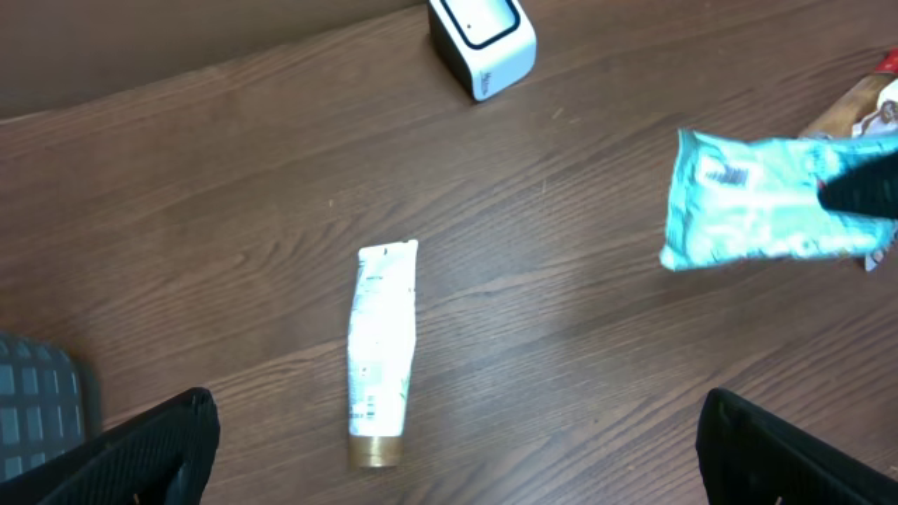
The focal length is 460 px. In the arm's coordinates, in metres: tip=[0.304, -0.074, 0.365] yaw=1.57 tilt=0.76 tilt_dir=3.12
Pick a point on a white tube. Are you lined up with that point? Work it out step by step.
White tube: at (382, 320)
Where the gripper would land if lowered straight down: (442, 401)
Error right in the picture ≈ -0.061 m
Error up in the picture ≈ 0.076 m
Picture right, in the arm's axes = (cos(yaw), sin(yaw)) = (cos(1.57), sin(1.57)) = (0.001, 1.000)
Picture up, in the arm's axes = (-sin(yaw), cos(yaw)) = (-1.000, 0.001)
Move = error right × picture right + error up × picture up = -0.061 × (0.001, 1.000) + 0.076 × (-1.000, 0.001) = (-0.076, -0.061) m
Target = tip + move = (0.304, -0.074) + (-0.076, -0.061) = (0.228, -0.135) m
Distance to move = √((-0.076)² + (-0.061)²) = 0.097 m
Lined up (within 0.02 m)? 0.097 ≥ 0.02, so no
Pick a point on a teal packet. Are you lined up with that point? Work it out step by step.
Teal packet: at (747, 215)
Where the gripper would land if lowered straight down: (442, 401)
Error right in the picture ≈ 0.179 m
Error up in the picture ≈ 0.107 m
Picture right, in the arm's axes = (cos(yaw), sin(yaw)) = (cos(1.57), sin(1.57)) = (0.001, 1.000)
Picture up, in the arm's axes = (-sin(yaw), cos(yaw)) = (-1.000, 0.001)
Move = error right × picture right + error up × picture up = 0.179 × (0.001, 1.000) + 0.107 × (-1.000, 0.001) = (-0.107, 0.179) m
Target = tip + move = (0.304, -0.074) + (-0.107, 0.179) = (0.197, 0.105) m
Distance to move = √((-0.107)² + 0.179²) = 0.209 m
Lined up (within 0.02 m)? 0.209 ≥ 0.02, so no
